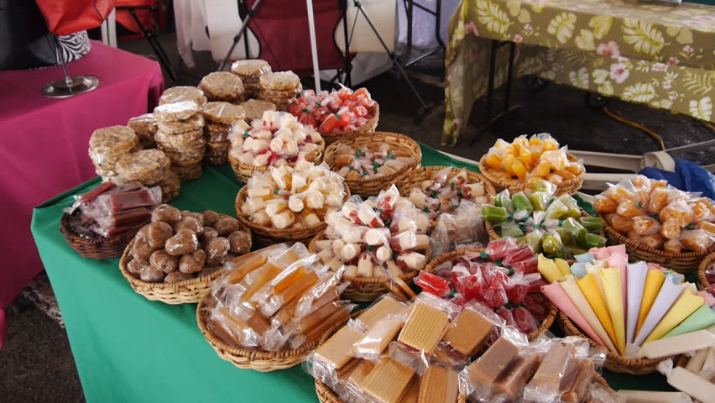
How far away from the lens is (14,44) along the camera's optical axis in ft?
6.59

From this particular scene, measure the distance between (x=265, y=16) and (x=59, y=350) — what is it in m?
2.56

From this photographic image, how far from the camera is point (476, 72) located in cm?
371

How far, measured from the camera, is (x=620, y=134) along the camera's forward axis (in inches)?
153

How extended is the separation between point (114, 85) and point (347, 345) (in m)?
1.96

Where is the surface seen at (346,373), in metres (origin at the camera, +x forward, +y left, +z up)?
(0.93, 0.02, -0.33)

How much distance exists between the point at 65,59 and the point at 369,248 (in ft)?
6.26

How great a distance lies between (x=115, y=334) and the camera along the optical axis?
1464 millimetres

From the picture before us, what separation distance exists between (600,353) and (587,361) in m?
0.07

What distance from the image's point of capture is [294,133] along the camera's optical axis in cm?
168

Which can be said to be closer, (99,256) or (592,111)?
(99,256)

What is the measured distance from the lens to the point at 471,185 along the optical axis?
154 centimetres

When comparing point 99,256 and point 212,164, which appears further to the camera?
point 212,164

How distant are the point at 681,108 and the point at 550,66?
1156 millimetres

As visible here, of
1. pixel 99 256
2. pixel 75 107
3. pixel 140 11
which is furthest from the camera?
pixel 140 11

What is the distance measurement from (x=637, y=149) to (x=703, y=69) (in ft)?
4.36

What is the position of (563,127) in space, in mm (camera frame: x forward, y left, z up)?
(4023, -1723, 621)

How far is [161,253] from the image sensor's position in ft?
3.96

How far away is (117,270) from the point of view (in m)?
1.38

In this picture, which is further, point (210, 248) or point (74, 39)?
point (74, 39)

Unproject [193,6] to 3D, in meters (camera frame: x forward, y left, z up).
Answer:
(4.77, 1.63, 1.93)

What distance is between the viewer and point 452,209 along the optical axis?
59.0 inches

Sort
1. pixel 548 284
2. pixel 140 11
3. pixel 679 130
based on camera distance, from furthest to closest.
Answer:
1. pixel 140 11
2. pixel 679 130
3. pixel 548 284
